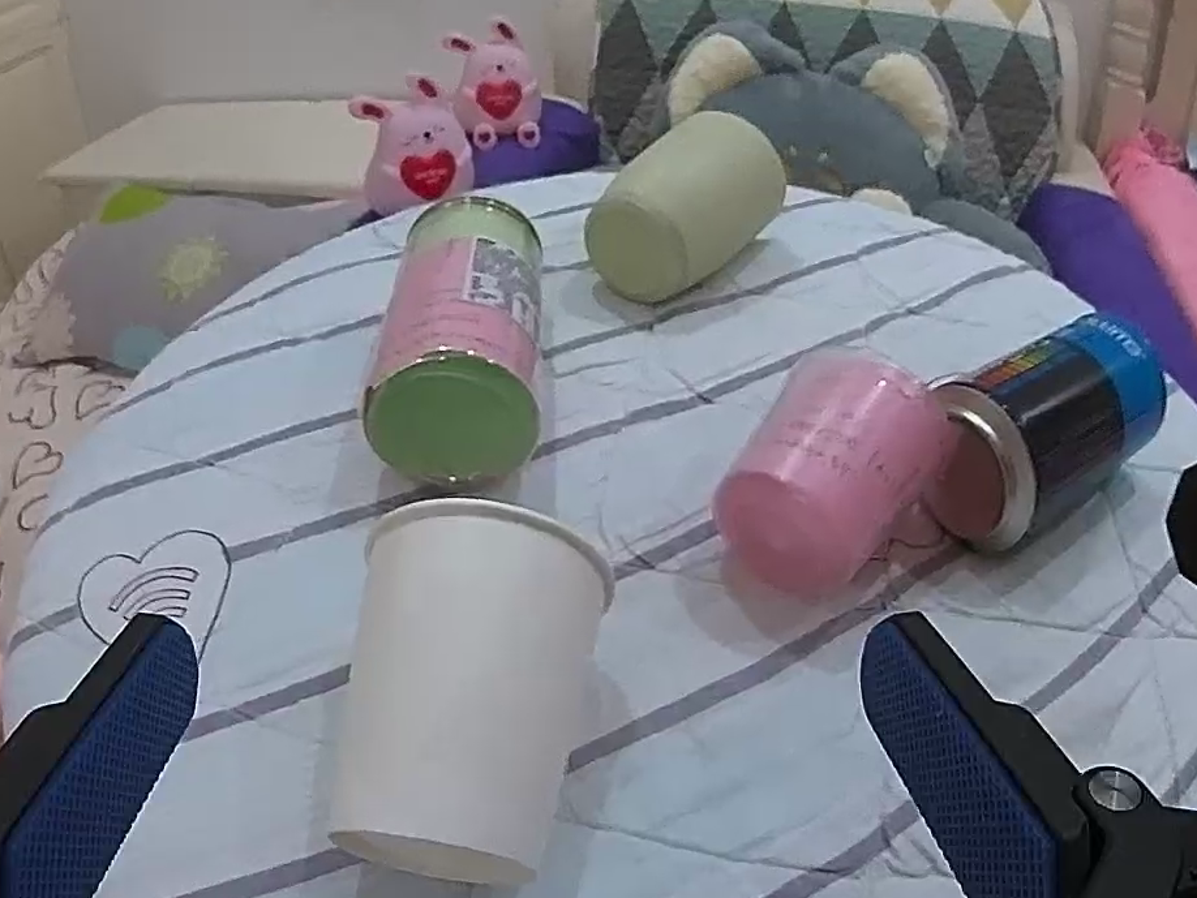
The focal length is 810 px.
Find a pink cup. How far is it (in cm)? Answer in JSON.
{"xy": [823, 490], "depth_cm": 23.2}
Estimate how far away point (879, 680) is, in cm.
10.2
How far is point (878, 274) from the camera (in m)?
0.42
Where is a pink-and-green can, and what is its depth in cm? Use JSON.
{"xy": [460, 347], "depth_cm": 27.7}
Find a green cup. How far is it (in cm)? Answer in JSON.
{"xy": [679, 206], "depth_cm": 38.0}
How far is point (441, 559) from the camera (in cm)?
19.7
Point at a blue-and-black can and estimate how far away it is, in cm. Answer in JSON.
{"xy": [1058, 432], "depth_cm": 23.4}
